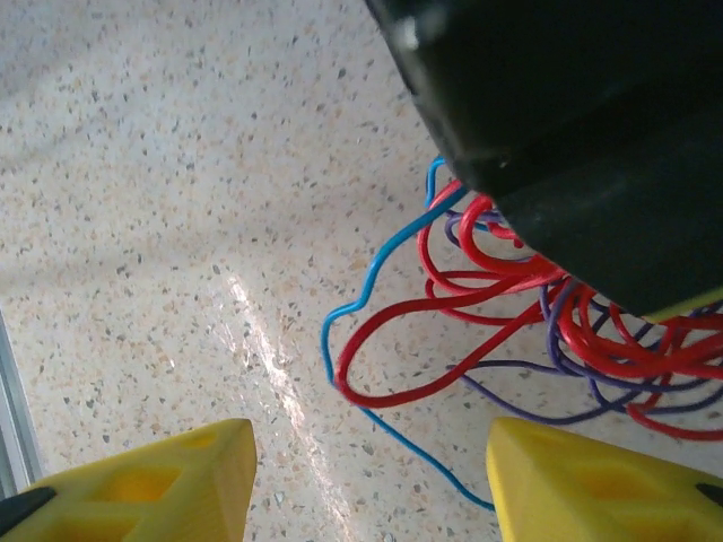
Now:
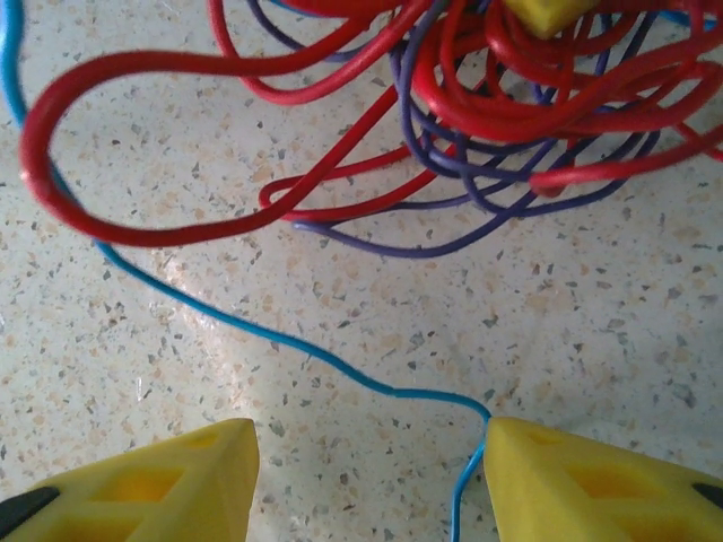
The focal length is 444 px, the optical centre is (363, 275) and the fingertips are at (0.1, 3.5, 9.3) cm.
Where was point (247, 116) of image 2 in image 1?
[348, 224]
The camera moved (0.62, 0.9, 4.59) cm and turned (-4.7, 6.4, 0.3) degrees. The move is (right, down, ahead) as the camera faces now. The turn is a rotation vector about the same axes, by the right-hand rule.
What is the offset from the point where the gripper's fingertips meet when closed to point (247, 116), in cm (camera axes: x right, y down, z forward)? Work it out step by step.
In image 1: (348, 224)
Lens distortion: small
Corrected for the turn = (348, 224) rotated by (4.7, -6.4, -0.3) degrees = (297, 186)
Shift in y = 186 - 116 = 70 px
Pixels from centre = 186 - 275 = -89 px
Depth = (focal length * move down - pixels from centre * move ahead) / shift = (444 * 0.9 - (-89) * 4.59) / 70 = (399.6 - (-408.51)) / 70 = 808.11 / 70 = 11.5 cm
Right of the camera = (x - centre x) * depth / focal length = (247 - 363) * 11.5 / 444 = -3.0 cm
Down from the camera = (y - centre y) * depth / focal length = (116 - 275) * 11.5 / 444 = -4.1 cm
From the fingertips = (right, down, depth) - fingertips = (-3.0, -4.1, 11.5) - (0.1, 3.5, 9.3) = (-3.1, -7.6, 2.2) cm
Is that point where the fingertips would close? no
